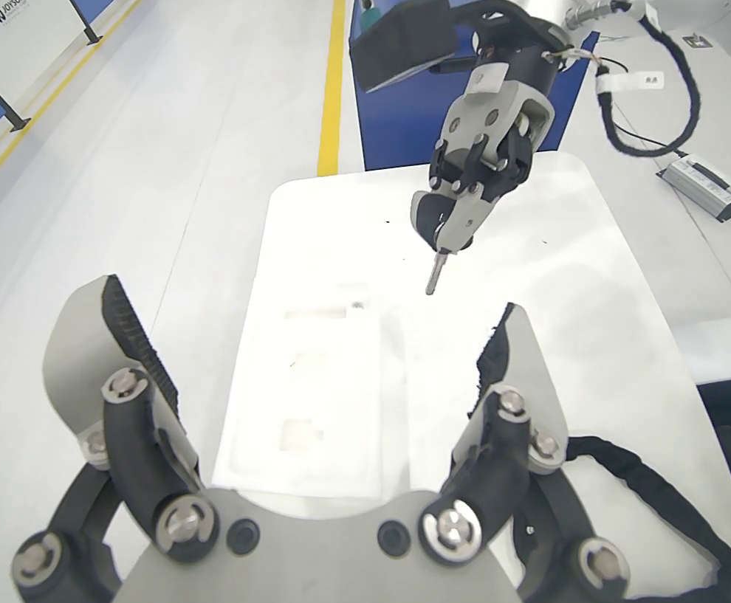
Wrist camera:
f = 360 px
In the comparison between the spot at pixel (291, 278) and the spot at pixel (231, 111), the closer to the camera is the spot at pixel (291, 278).
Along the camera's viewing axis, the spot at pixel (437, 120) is 69 centimetres out.
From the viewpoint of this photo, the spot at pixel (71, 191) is 179 centimetres away.
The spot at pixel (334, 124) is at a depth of 180 centimetres.
